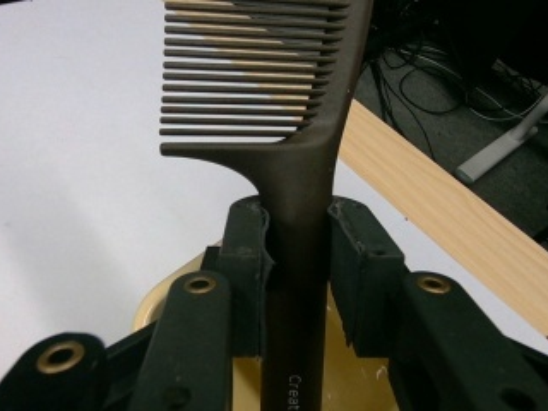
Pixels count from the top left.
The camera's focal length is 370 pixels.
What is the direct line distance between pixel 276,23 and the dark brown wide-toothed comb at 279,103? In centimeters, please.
About 1.8 centimeters.

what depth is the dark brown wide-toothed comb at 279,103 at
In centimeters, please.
About 8.9 centimeters.

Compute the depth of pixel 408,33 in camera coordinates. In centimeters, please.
About 163.6 centimeters.

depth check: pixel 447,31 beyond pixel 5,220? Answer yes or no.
Yes.

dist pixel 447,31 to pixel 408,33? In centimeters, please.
About 18.9 centimeters.

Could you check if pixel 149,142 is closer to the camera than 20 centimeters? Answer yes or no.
No.

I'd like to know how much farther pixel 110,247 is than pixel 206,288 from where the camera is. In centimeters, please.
About 16.5 centimeters.

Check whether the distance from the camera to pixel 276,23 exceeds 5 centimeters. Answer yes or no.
Yes.

